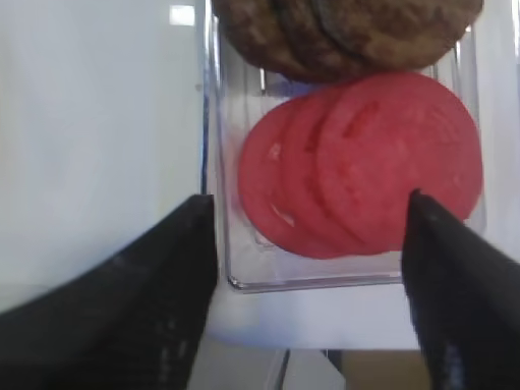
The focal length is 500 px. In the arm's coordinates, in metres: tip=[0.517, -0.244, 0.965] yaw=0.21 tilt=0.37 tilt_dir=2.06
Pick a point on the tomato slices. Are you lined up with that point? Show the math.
Tomato slices: at (363, 162)
Going straight down, the gripper lands at: (334, 197)
Error right in the image ≈ 0.014 m
Error up in the image ≈ 0.016 m
Image right, in the arm's axes = (cos(yaw), sin(yaw)) = (cos(0.21), sin(0.21)) = (0.978, 0.208)
Image up, in the arm's axes = (-sin(yaw), cos(yaw)) = (-0.208, 0.978)
Move = error right × image right + error up × image up = 0.014 × (0.978, 0.208) + 0.016 × (-0.208, 0.978) = (0.010, 0.019) m
New position = tip + move = (0.517, -0.244) + (0.010, 0.019) = (0.527, -0.225) m
Length of the move = √(0.010² + 0.019²) = 0.021 m
Lined up (within 0.02 m)? 0.021 ≥ 0.02, so no
